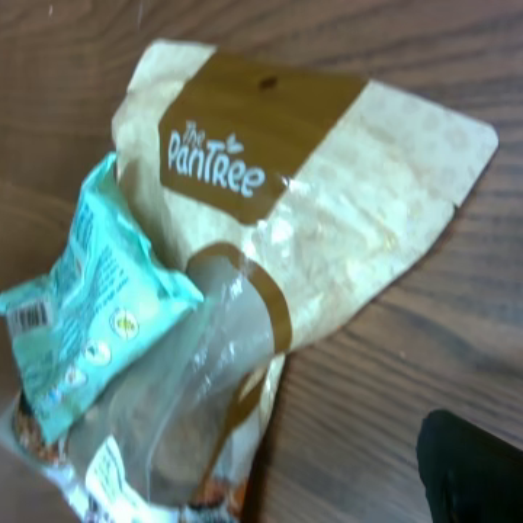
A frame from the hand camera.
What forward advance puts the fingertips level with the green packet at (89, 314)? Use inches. Roughly 3.6 inches
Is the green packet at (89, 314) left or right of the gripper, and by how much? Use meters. Left 0.043 meters
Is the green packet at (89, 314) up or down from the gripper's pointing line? Down
